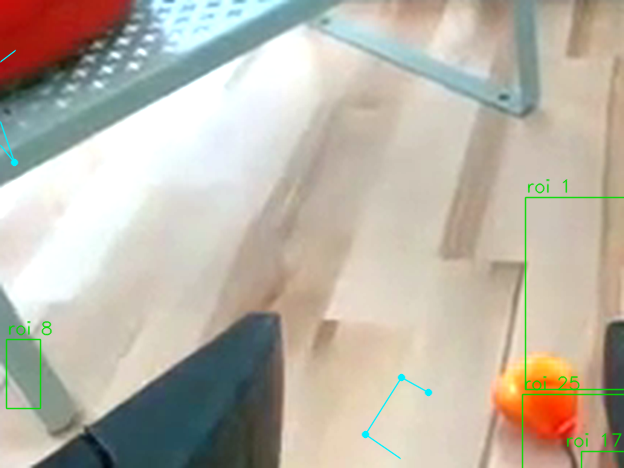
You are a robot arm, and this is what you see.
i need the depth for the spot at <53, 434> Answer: 41.5 centimetres
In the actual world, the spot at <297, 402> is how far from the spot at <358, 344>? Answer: 3.9 centimetres
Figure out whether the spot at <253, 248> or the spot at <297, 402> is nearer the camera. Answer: The spot at <297, 402>
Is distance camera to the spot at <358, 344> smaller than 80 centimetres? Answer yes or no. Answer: Yes
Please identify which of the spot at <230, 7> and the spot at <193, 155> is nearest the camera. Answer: The spot at <230, 7>
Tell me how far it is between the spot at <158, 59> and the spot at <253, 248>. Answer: 14.2 centimetres
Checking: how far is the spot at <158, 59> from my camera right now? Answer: 36.9 centimetres
